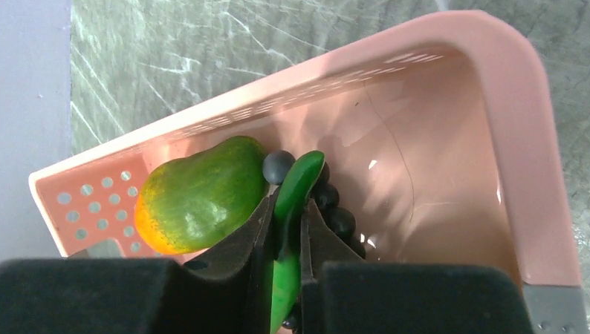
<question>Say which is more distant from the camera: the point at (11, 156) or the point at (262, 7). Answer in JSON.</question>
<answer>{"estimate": "point at (11, 156)"}</answer>
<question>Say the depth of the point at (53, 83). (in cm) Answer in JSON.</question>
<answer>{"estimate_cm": 31.2}</answer>
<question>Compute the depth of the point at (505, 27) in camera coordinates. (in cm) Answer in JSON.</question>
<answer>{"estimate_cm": 6.2}</answer>
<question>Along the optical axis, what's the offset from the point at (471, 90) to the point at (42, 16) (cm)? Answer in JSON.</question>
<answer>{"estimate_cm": 13.4}</answer>
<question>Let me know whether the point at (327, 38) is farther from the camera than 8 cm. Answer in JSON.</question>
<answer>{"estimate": true}</answer>
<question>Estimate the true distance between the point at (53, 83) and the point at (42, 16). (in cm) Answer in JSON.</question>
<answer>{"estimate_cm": 6.5}</answer>
